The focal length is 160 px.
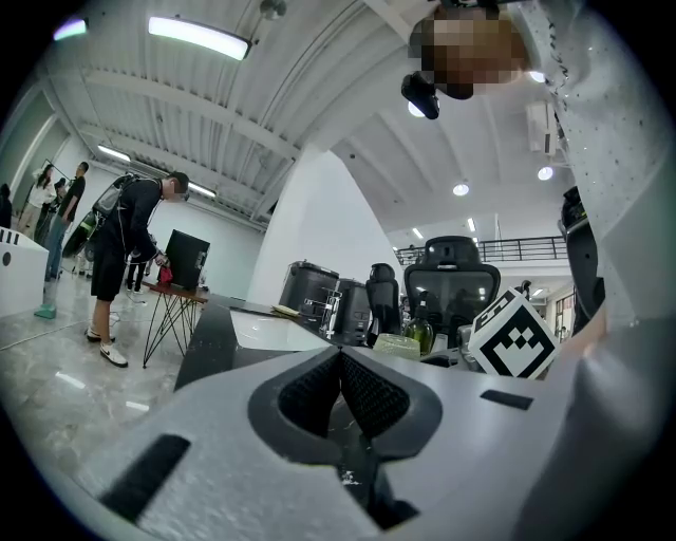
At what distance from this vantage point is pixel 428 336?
0.278 metres

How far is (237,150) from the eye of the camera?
2.187m

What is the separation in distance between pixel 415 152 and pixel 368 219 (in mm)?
1630

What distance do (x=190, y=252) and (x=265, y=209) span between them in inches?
110.77

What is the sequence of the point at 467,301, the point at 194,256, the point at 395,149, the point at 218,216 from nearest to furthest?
the point at 467,301, the point at 194,256, the point at 395,149, the point at 218,216

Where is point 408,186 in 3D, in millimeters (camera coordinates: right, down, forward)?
(1557, -1866, 3190)

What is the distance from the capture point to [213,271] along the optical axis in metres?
3.819

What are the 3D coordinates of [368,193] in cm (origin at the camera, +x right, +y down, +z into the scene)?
(73.1, -189.5, 374.8)

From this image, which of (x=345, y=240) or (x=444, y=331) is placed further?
(x=345, y=240)

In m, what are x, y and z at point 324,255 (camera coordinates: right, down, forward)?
(-0.215, -0.216, 2.409)

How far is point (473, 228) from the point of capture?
12.194 feet

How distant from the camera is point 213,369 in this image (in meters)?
0.164

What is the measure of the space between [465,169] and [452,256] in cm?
311.4

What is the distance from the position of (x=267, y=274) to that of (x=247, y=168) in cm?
274.0

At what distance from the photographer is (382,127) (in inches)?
77.83

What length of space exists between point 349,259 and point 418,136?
244.4cm

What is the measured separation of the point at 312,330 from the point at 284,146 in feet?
8.415

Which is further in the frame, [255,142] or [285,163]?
[285,163]

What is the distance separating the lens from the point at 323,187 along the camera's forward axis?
8.072ft

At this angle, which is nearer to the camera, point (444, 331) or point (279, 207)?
point (444, 331)

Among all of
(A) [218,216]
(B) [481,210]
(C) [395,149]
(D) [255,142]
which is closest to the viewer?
(D) [255,142]

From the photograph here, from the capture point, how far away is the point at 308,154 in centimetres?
171.0

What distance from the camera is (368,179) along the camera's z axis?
3.249 m
